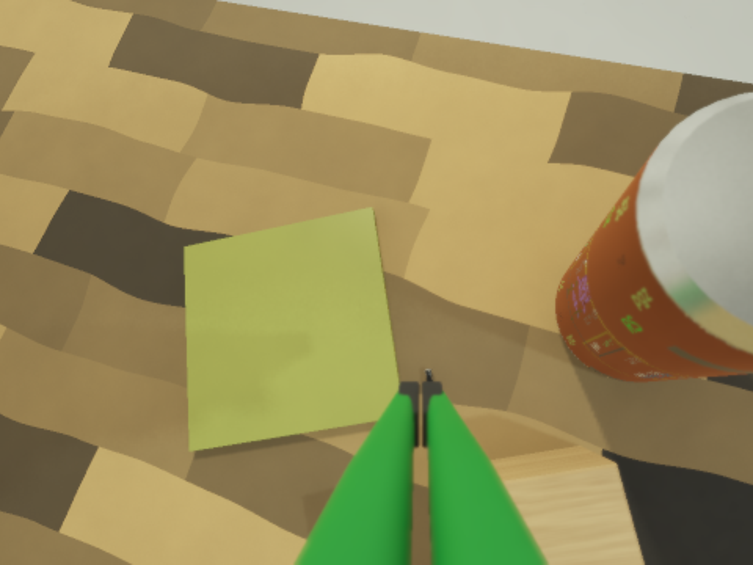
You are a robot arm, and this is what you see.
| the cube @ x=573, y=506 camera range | 15cm |
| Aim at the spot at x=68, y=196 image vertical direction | up |
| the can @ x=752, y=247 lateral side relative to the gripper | right |
